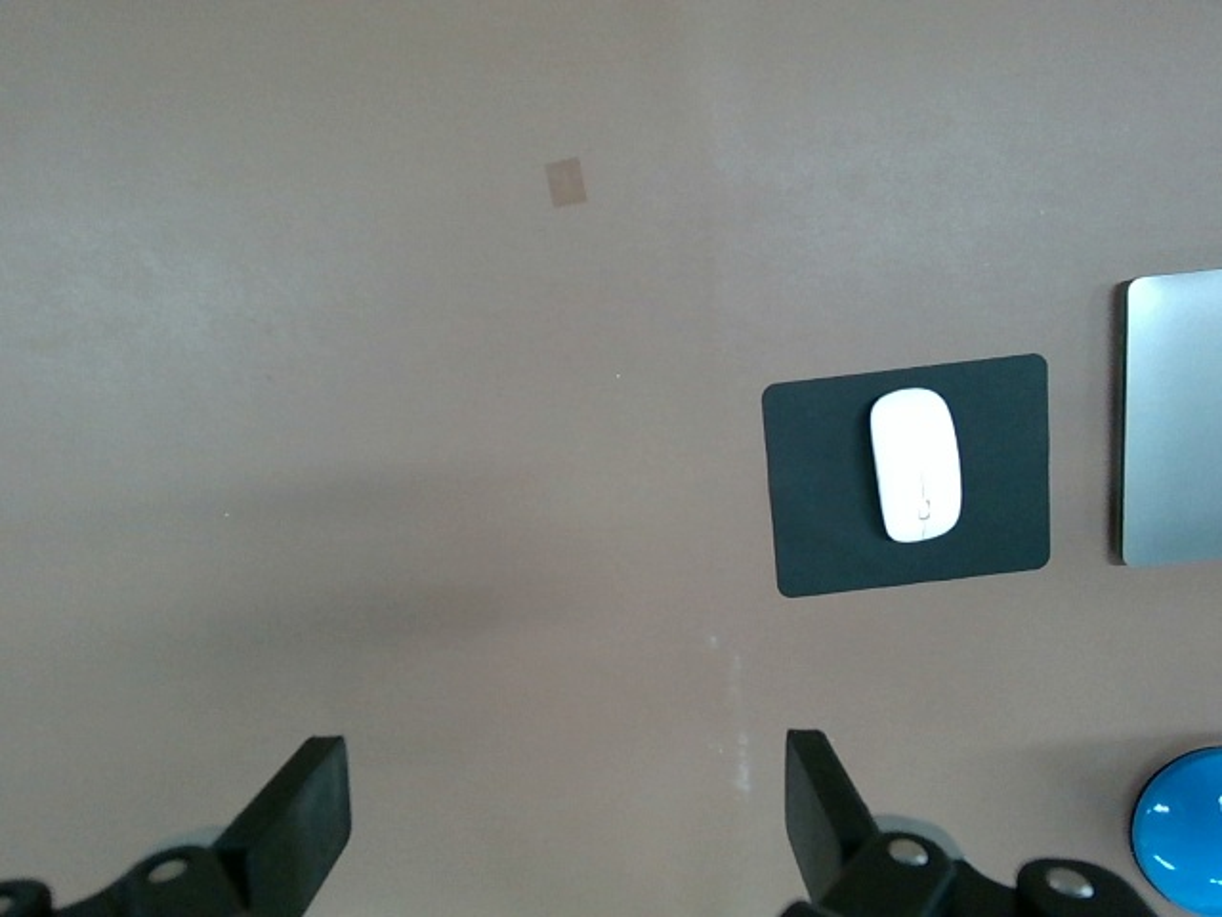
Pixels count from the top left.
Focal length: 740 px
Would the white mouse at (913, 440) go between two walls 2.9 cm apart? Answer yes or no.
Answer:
no
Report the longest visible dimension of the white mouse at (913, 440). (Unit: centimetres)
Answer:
11.1
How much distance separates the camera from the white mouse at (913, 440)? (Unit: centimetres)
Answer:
52.0
